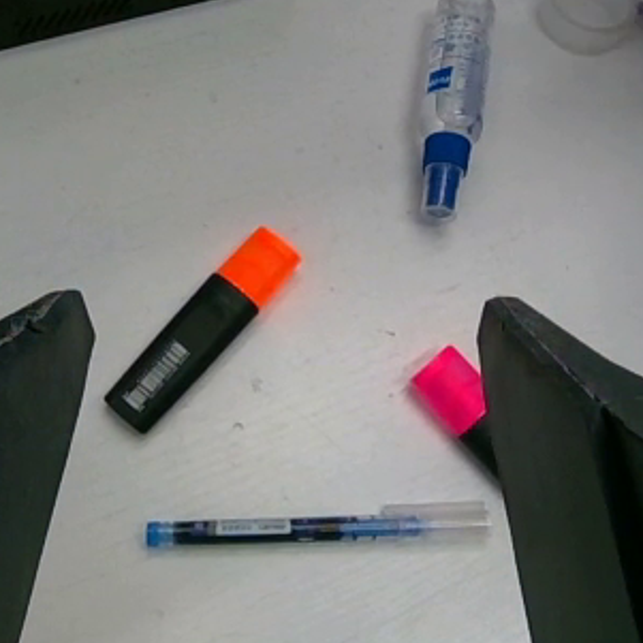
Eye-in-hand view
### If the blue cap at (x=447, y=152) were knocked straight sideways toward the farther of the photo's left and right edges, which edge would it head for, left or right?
left

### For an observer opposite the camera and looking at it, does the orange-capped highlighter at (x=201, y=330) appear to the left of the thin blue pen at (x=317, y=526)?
no

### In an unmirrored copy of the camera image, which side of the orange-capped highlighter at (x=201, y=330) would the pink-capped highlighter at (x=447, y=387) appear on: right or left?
right

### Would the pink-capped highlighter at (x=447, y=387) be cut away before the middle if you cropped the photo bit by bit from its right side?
yes

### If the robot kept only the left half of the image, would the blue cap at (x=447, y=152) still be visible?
no

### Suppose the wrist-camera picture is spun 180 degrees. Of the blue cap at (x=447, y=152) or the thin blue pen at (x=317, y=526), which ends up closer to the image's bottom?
the blue cap

